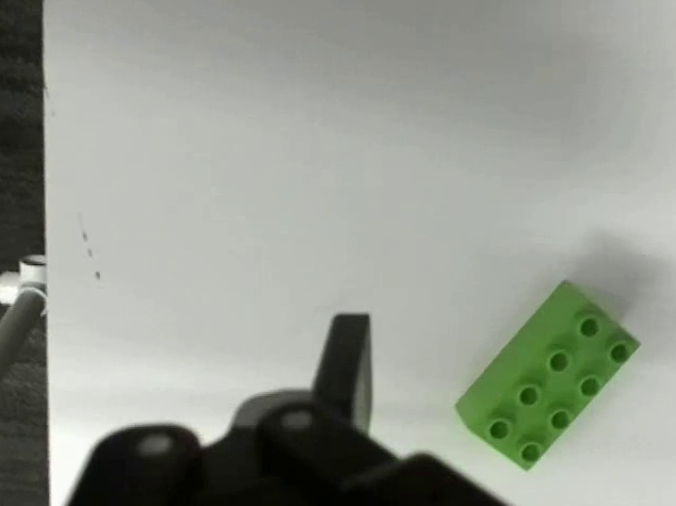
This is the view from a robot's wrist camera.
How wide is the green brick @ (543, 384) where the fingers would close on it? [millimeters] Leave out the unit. 38
